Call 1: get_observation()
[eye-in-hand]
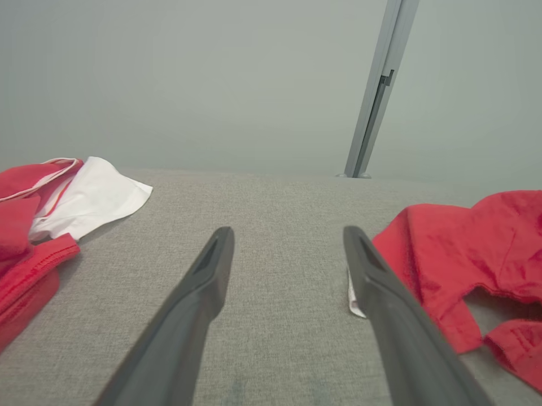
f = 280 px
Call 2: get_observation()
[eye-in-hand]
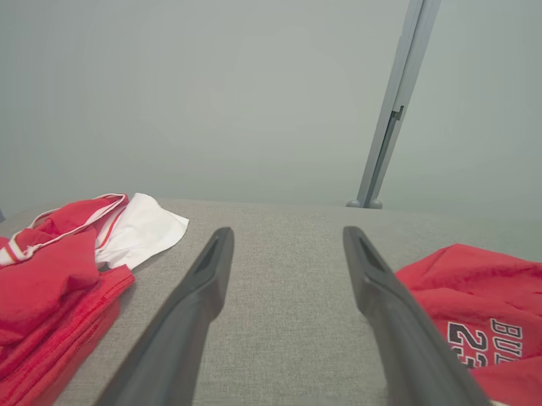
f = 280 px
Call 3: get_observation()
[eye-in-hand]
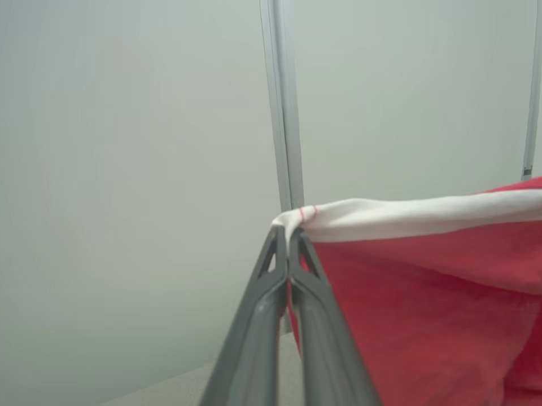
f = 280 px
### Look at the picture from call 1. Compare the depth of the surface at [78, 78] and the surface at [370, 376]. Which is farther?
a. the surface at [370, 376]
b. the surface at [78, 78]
b.

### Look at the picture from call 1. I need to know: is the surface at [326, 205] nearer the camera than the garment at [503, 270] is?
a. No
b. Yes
a.

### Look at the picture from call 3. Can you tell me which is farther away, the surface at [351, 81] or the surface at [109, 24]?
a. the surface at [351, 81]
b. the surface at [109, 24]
a.

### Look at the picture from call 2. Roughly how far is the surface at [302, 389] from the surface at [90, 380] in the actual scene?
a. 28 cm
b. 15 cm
b.

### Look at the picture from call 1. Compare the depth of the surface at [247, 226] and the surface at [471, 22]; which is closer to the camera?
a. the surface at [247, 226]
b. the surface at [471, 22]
a.

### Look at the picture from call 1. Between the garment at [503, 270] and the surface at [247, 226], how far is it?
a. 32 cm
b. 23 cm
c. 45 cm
b.

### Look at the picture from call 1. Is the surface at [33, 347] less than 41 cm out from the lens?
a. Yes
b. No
a.

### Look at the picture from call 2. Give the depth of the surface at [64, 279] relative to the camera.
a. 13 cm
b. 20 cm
b.

